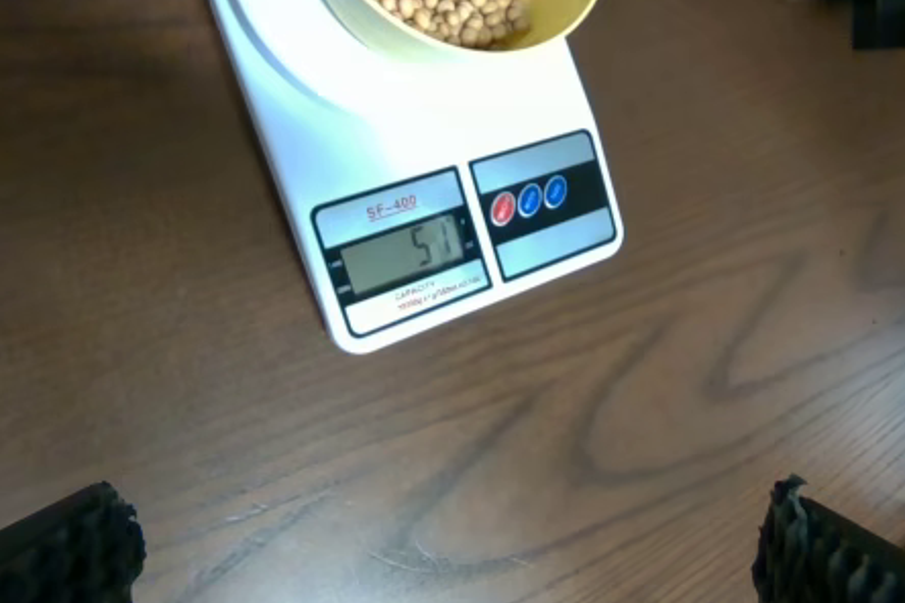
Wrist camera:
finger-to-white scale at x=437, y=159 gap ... 21 cm.
